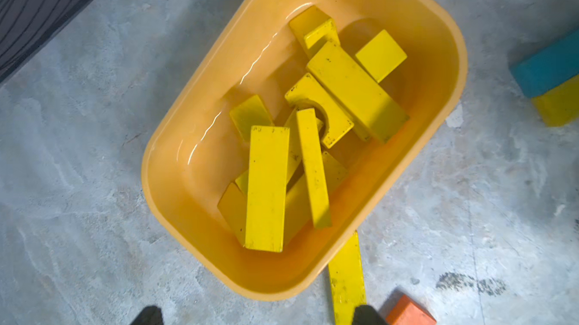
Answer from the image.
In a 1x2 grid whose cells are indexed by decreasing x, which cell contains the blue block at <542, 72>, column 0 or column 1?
column 0
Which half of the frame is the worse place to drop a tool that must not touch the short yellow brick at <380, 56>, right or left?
right
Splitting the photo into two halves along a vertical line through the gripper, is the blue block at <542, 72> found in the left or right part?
right
